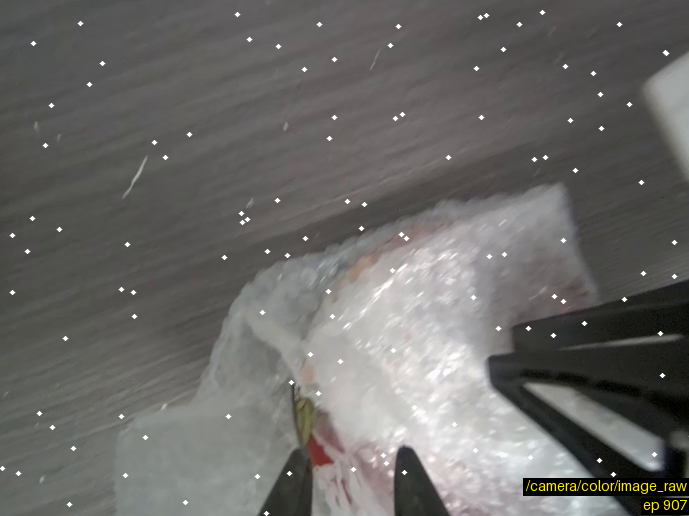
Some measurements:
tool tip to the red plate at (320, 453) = 6.4 cm
